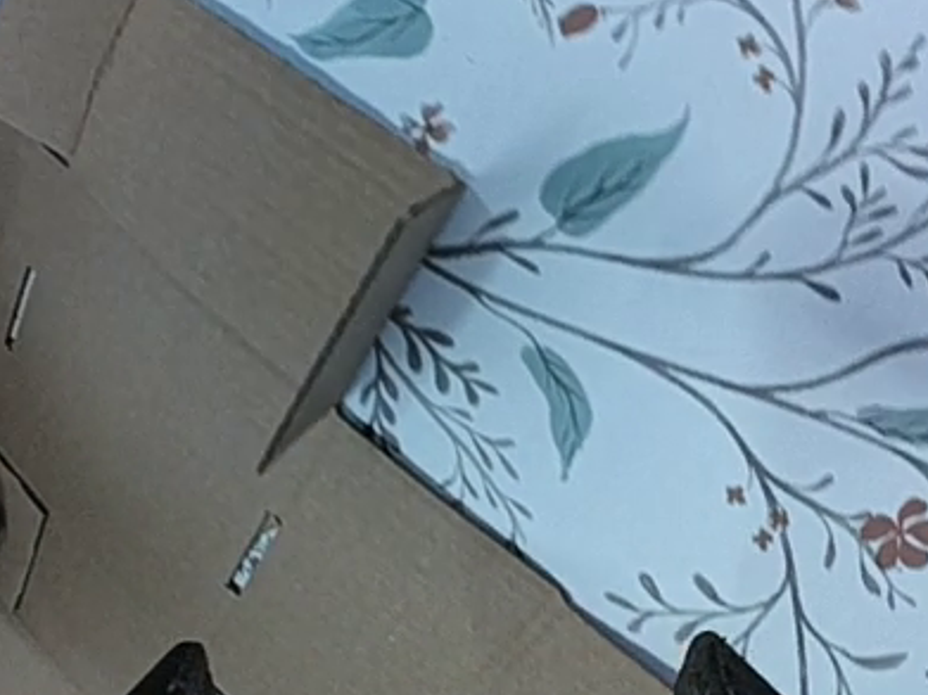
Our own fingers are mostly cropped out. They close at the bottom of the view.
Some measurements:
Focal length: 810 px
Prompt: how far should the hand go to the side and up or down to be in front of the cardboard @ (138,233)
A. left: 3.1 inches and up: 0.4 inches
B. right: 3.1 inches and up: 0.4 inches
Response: A. left: 3.1 inches and up: 0.4 inches

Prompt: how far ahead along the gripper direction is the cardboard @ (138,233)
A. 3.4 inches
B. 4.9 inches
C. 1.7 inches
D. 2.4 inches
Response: B. 4.9 inches

